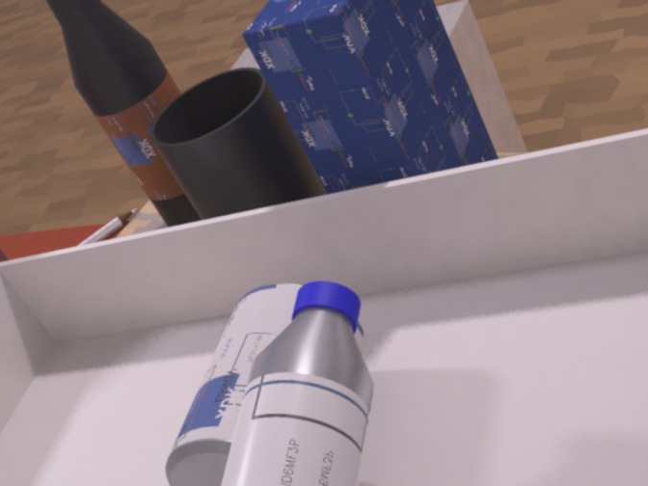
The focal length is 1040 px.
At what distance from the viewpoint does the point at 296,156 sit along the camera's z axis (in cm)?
66.7

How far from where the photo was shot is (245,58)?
2276 millimetres

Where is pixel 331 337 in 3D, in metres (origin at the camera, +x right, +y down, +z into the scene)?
(0.003, 0.040, 0.441)

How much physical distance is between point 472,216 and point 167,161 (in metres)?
0.21

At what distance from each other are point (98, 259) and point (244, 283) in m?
0.10

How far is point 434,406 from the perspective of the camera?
0.52 m

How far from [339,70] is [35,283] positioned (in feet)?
0.91

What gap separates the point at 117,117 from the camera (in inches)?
27.63

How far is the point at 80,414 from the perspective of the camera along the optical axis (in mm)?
650

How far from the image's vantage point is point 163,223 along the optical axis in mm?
804

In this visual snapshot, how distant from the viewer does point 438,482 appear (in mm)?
485

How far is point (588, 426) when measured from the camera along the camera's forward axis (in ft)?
1.55

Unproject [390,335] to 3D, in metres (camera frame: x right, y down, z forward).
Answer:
(0.037, 0.052, 0.581)

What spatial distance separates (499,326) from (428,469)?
94 millimetres

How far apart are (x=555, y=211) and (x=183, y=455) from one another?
0.23 m

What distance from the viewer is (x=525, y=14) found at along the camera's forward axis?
2.78m

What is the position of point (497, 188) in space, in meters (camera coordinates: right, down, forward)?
(0.091, -0.029, 0.543)
